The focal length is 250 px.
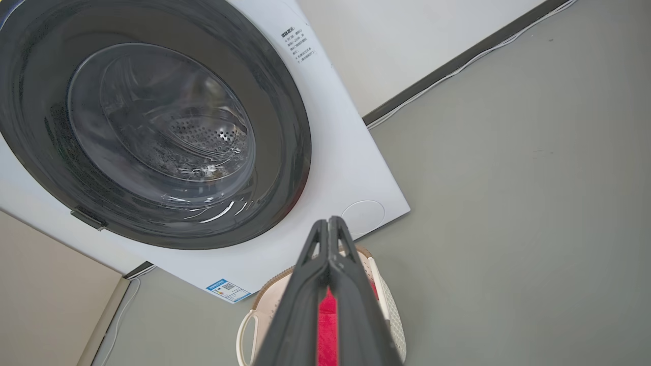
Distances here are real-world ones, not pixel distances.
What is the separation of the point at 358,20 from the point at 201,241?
0.754 metres

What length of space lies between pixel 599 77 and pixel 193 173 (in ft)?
3.074

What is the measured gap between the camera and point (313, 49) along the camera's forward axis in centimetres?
36.7

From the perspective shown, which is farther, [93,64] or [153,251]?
[153,251]

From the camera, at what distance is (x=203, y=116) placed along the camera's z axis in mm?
443

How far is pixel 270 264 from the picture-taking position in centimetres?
65.6

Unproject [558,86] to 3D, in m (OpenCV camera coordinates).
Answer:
(0.582, -0.238, 0.597)

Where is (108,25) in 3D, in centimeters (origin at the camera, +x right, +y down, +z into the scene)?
(-26.9, -19.5, 29.4)

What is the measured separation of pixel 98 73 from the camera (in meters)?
0.350

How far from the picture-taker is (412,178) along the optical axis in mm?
684

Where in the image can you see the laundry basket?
(392, 317)

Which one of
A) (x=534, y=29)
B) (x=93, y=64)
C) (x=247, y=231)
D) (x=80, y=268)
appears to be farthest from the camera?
(x=80, y=268)

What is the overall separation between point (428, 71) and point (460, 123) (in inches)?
11.09

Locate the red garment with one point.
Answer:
[327,331]

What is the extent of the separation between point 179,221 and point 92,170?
0.174 m

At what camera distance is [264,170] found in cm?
44.7

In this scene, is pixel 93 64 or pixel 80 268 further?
pixel 80 268

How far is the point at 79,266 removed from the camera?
119.9 cm

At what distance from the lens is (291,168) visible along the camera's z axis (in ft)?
1.446
